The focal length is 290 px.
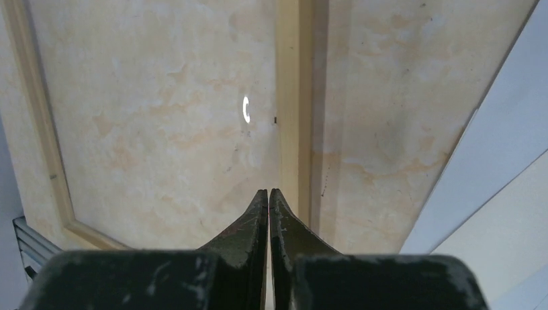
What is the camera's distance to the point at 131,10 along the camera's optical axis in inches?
10.41

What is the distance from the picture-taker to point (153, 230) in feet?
1.08

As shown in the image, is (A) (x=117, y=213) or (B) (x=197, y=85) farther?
(A) (x=117, y=213)

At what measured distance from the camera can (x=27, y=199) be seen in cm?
52.9

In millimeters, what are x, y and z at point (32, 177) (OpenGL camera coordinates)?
(-411, -38, -493)

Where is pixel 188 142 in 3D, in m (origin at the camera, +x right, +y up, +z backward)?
(-0.077, 0.011, -0.263)

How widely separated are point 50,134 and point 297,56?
0.41 metres

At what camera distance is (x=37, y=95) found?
405 mm

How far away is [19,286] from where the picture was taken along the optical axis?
2.074 ft

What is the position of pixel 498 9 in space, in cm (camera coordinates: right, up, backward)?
(10.3, 6.7, -13.0)

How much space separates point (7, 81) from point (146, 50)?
1.183 ft

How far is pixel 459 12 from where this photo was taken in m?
0.14

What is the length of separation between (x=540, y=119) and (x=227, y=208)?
0.704 feet

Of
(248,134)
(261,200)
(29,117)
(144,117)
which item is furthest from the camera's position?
(29,117)

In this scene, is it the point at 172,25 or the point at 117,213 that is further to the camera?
the point at 117,213

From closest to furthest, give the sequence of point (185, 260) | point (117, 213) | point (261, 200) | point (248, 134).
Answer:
point (185, 260) → point (261, 200) → point (248, 134) → point (117, 213)

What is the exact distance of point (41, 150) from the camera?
1.414ft

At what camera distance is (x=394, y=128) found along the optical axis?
0.17 meters

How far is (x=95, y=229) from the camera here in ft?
1.34

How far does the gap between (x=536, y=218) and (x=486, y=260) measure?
0.108 feet

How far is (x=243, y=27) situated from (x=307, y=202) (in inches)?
5.21

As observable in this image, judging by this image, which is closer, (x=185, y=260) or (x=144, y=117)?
(x=185, y=260)

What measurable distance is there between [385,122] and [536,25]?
0.250 feet
